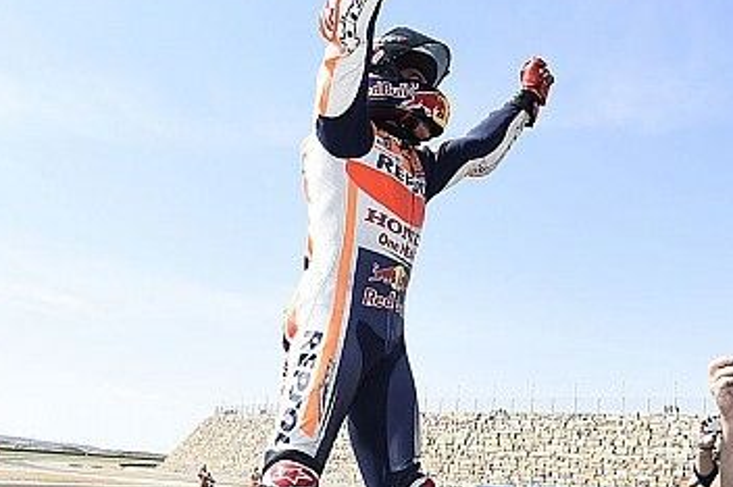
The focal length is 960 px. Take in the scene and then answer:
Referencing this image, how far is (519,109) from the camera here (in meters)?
4.24

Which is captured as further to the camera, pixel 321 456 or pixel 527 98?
pixel 527 98

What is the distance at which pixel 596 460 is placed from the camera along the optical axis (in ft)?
175

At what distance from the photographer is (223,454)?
7469 cm

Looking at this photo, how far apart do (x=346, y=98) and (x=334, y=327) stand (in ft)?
2.40

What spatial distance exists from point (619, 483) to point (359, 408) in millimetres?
50940

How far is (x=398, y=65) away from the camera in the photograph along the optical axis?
3.64m

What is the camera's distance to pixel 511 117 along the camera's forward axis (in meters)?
4.17

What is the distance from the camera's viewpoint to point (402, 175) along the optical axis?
3.45 meters

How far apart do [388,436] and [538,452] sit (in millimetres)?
55459

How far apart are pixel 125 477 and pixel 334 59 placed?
155 feet

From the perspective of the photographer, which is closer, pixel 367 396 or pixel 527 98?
pixel 367 396

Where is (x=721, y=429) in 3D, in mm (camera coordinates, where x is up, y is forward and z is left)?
(-537, 2619, -1023)

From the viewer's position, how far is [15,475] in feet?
124

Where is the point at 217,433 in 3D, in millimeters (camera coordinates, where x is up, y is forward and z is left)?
(-15289, 78648, 11591)

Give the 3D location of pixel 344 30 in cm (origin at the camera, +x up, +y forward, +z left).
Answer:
(65, 305, 5)

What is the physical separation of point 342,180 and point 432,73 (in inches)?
26.1

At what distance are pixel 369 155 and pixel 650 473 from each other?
51.0m

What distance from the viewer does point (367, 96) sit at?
3307 mm

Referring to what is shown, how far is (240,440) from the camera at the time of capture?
7455 centimetres
